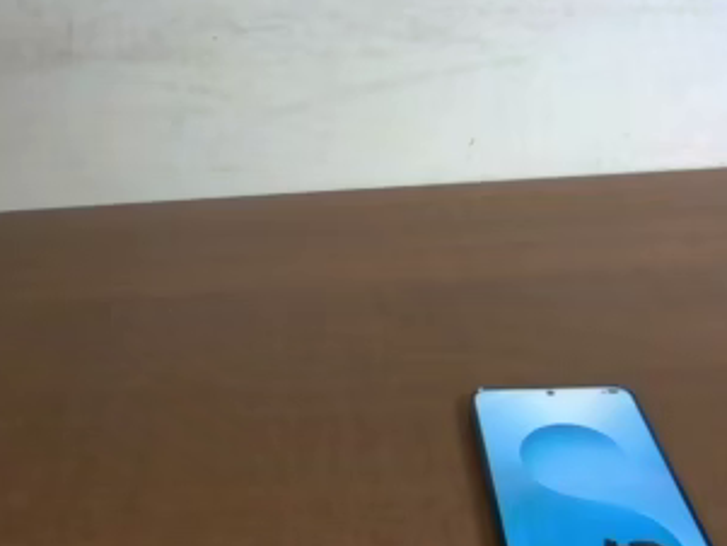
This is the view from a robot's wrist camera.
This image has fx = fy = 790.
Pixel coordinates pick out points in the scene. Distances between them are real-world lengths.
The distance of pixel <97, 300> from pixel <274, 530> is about 23.0 cm.
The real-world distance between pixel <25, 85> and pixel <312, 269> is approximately 26.4 cm.
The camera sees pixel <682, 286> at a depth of 49.3 cm.
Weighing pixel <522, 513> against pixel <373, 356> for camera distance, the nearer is pixel <522, 513>.
